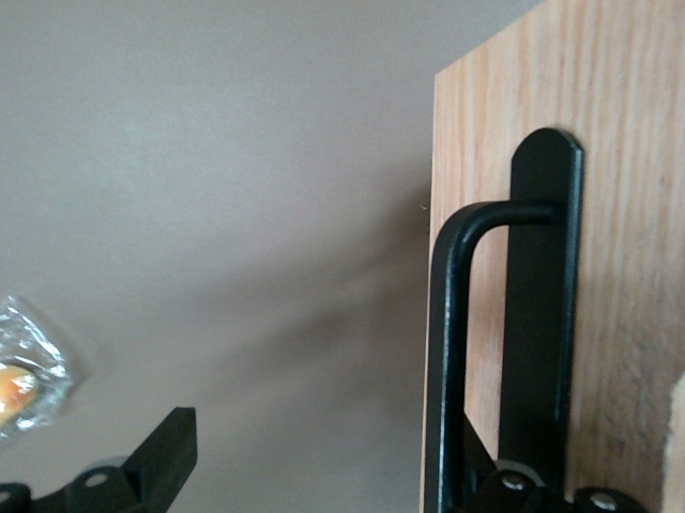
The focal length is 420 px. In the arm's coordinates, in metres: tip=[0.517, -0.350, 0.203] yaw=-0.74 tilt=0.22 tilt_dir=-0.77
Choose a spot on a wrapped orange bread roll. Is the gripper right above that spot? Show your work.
Wrapped orange bread roll: at (20, 387)
Where the gripper would land: (279, 284)
Gap right in the picture ≈ -0.195 m
Gap up in the picture ≈ -0.063 m
Picture right, in the arm's axes = (cos(yaw), sin(yaw)) = (cos(-0.74), sin(-0.74)) = (0.738, -0.674)
Picture up, in the arm's axes = (-sin(yaw), cos(yaw)) = (0.674, 0.738)
Move = gap right · picture right + gap up · picture up = -0.195 · (0.738, -0.674) + (-0.063) · (0.674, 0.738) = (-0.186, 0.085) m
New position = tip + move = (0.517, -0.350) + (-0.186, 0.085) = (0.331, -0.265) m
Length of the move = √((-0.186)² + 0.085²) = 0.205 m
Lined up (within 0.02 m)? 0.205 ≥ 0.02, so no
